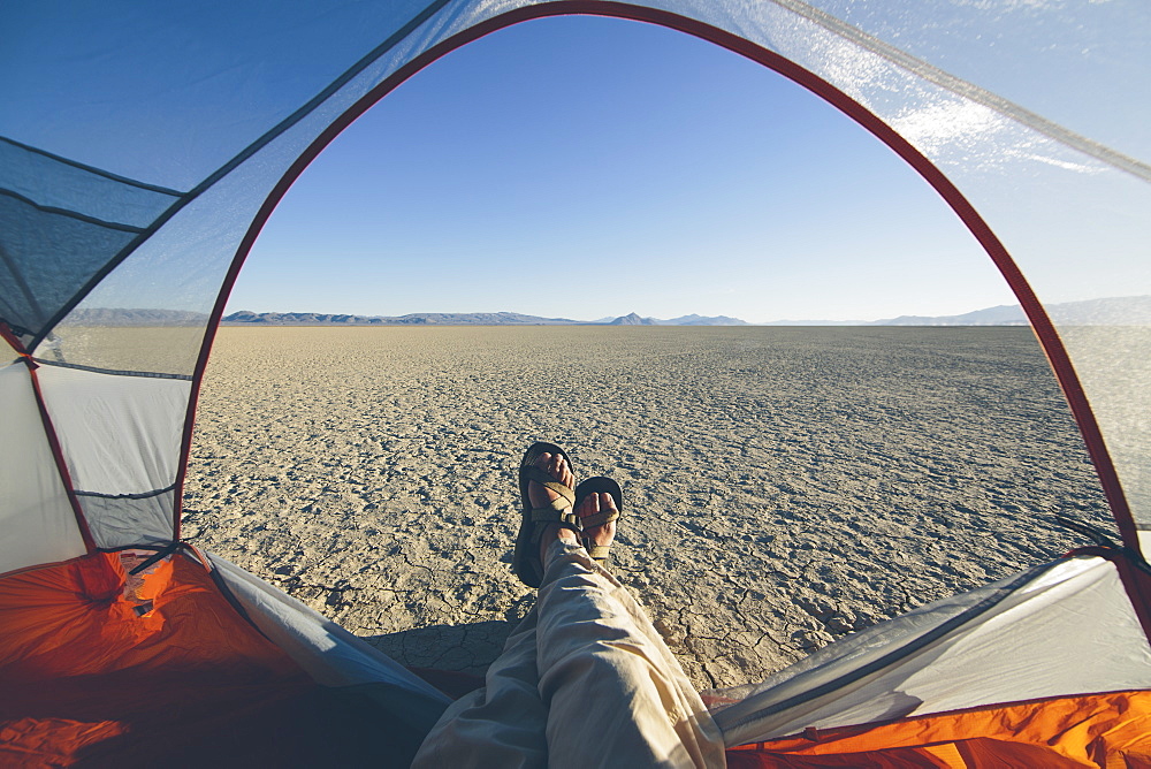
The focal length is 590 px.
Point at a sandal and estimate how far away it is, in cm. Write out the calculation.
Pixel: (540, 515)
Endpoints: (528, 586), (551, 443)
Size in pixels = sqrt((551 - 528)^2 + (586 - 443)^2) = 145 px
Real size ≈ 26.0 cm
Distance = focal length * real size / size in pixels = 590 * 26.0 / 145 = 105.8 cm
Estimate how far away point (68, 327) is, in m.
0.814
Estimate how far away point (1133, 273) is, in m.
0.635
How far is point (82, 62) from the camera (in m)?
0.693
